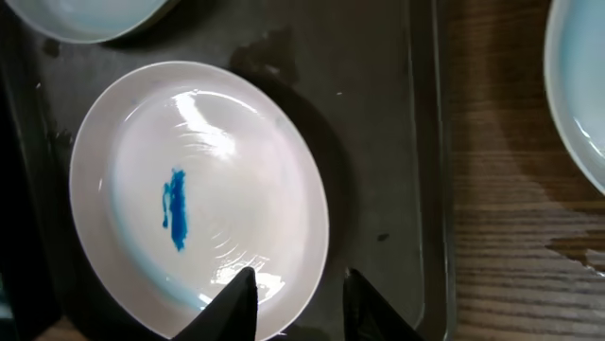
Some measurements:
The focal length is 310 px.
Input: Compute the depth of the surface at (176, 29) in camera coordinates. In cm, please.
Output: About 19.3 cm.
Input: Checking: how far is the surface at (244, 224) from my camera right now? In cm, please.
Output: About 20.0 cm.
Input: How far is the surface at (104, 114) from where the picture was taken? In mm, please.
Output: About 203 mm.
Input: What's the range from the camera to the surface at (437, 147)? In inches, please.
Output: About 6.4 in.
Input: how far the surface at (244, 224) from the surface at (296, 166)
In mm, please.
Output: About 53 mm.
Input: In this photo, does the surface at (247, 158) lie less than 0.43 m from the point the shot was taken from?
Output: Yes.
